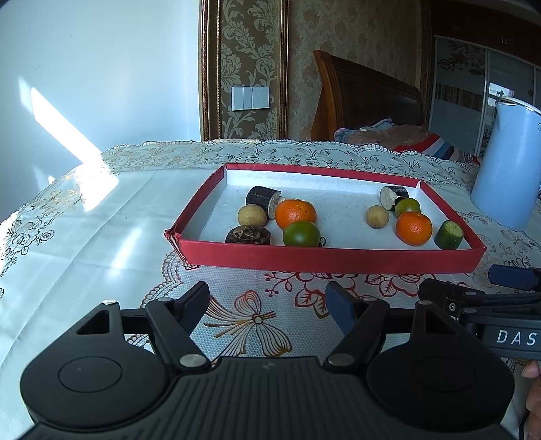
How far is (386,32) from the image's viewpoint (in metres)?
1.35

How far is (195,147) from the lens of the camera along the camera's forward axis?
1.870 feet

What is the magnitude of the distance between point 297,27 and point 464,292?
122.6 cm

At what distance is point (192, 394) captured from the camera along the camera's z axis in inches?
1.81

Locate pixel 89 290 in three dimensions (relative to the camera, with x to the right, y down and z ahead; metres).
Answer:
(-0.163, 0.060, 0.184)

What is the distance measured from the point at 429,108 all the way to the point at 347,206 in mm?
3320

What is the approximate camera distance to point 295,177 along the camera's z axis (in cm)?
35.4

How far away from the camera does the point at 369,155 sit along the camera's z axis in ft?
1.81

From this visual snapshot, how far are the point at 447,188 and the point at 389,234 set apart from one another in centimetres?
27.6

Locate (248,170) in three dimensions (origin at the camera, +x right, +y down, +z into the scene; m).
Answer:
(-0.027, -0.079, 0.361)

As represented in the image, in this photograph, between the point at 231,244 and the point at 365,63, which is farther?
the point at 365,63

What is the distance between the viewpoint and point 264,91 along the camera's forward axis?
0.89 meters

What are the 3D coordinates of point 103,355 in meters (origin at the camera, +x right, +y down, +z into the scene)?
(-0.046, 0.037, 0.054)

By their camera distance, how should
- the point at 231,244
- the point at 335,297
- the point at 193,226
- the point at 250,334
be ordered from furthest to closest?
the point at 193,226 > the point at 231,244 > the point at 250,334 > the point at 335,297

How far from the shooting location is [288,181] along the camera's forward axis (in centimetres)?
35.8

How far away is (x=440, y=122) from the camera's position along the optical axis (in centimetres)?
264.7

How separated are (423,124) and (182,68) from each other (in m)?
2.45

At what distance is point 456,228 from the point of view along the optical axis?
23.5 cm

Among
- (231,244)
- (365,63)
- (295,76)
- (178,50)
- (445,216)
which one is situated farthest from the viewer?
(365,63)

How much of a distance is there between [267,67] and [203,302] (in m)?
0.98

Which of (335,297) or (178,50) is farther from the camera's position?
(178,50)

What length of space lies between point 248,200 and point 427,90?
10.391 feet

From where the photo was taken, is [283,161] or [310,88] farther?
[310,88]
